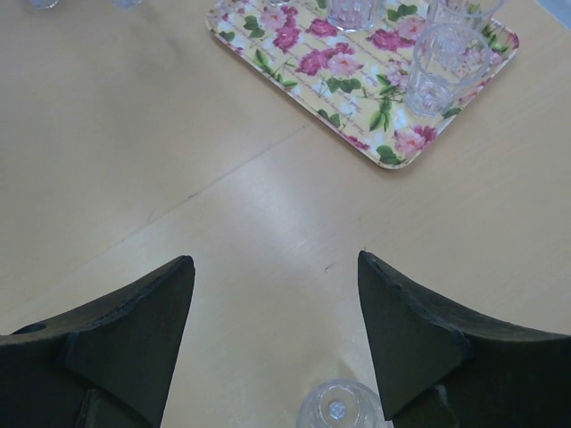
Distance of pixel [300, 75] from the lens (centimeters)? 39.1
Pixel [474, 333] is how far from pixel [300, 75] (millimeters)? 373
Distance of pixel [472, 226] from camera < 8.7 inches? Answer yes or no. No.
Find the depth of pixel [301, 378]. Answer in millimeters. 307
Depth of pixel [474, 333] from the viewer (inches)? 2.5
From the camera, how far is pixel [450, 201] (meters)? 0.340
